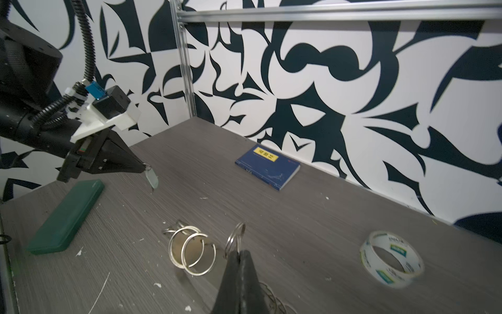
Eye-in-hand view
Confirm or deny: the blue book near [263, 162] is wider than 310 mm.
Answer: no
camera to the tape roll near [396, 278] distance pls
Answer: Approximately 32.1 cm.
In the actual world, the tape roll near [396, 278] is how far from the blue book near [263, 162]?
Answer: It's about 40.3 cm.
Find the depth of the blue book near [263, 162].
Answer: 61.1 cm from the camera.
